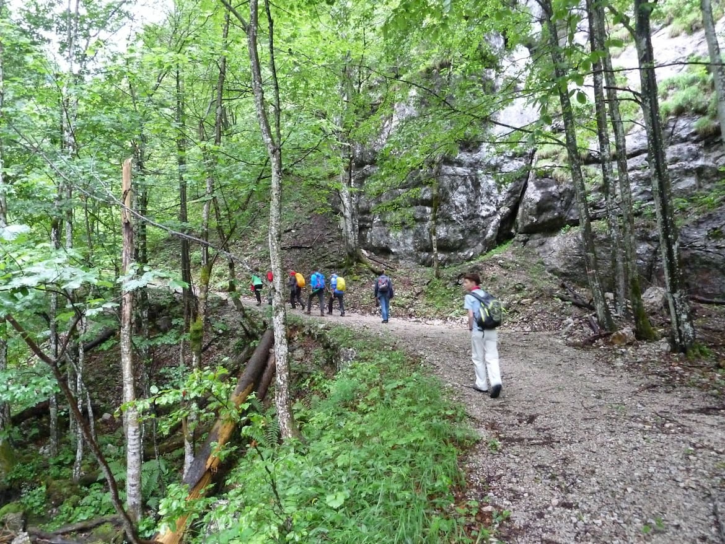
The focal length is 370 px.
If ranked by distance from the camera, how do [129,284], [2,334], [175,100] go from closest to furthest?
[2,334], [129,284], [175,100]

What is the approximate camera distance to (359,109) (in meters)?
15.3

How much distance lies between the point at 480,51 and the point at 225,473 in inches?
525

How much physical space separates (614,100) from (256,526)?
32.3 feet

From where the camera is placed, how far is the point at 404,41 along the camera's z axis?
8898 millimetres

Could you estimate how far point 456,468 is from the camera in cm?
391

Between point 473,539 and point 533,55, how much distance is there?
7.50 meters

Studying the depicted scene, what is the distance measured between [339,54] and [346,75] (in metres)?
4.67

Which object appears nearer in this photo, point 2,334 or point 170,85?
point 2,334

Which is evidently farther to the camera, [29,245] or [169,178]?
[169,178]

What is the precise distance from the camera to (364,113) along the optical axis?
624 inches

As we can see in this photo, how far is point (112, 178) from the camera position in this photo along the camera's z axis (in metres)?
7.52

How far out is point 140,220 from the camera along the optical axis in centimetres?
900

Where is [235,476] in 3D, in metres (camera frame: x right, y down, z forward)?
(-1.77, 2.84, 5.08)

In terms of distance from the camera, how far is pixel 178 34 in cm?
1079

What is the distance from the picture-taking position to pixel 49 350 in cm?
1080

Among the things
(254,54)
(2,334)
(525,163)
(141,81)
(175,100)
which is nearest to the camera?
(2,334)

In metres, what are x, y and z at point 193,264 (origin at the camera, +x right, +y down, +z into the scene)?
(-9.29, -0.42, 20.06)

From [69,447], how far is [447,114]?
13459mm

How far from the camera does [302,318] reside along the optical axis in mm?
13602

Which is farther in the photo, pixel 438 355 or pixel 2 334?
pixel 438 355

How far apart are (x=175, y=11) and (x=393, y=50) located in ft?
22.9

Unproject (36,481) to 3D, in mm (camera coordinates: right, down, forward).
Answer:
(-8208, 5271, 9227)
